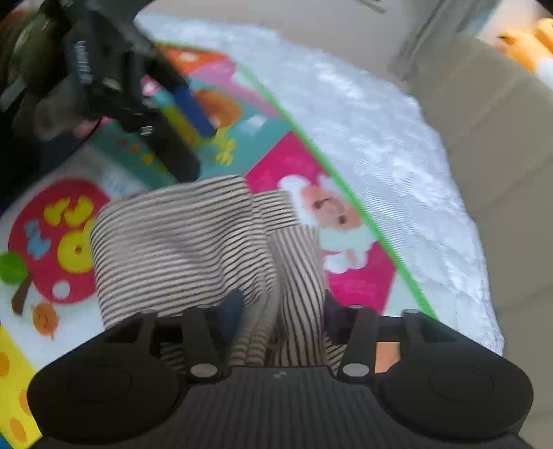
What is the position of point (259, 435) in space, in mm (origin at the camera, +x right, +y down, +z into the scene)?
(-4, 38, 38)

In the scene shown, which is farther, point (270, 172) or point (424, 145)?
point (424, 145)

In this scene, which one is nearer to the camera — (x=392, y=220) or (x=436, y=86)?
(x=392, y=220)

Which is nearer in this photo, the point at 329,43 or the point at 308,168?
the point at 308,168

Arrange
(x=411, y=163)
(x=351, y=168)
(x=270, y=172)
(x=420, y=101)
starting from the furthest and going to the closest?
(x=420, y=101)
(x=411, y=163)
(x=351, y=168)
(x=270, y=172)

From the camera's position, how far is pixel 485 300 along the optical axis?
32.7cm

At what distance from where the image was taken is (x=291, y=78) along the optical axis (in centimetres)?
45.9

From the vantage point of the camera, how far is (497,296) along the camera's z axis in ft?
1.00

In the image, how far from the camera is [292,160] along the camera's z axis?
32.2 cm

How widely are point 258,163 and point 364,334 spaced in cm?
25.6

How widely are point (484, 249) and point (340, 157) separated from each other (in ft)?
1.02

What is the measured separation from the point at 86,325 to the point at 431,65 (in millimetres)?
963

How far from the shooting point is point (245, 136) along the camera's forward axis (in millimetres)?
315

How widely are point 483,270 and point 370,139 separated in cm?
31.7

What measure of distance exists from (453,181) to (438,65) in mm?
413

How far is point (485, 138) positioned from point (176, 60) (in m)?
0.62

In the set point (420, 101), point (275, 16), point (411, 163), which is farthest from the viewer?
point (275, 16)

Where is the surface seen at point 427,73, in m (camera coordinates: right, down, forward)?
(0.459, -0.493, 0.597)

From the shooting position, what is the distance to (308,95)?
43.8cm

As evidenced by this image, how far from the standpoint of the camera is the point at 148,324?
7.6 cm

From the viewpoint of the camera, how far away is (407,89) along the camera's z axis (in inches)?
26.99

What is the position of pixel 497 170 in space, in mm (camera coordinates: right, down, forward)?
(418, -120, 355)

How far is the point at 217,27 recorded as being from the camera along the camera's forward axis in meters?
0.52
